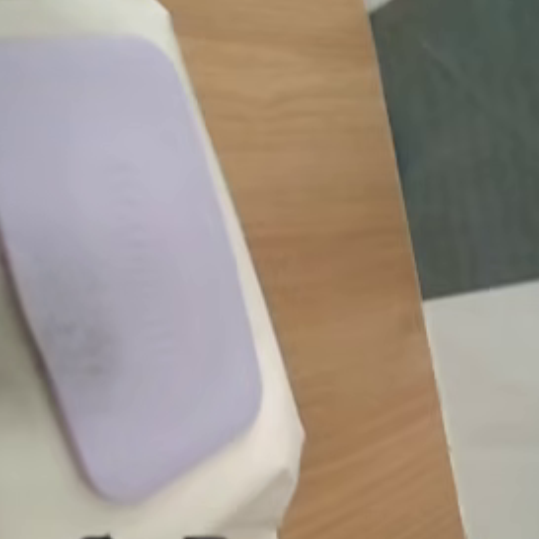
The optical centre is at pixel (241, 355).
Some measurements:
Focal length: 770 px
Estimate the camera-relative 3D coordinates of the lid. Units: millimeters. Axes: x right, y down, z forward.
-33, -24, 191
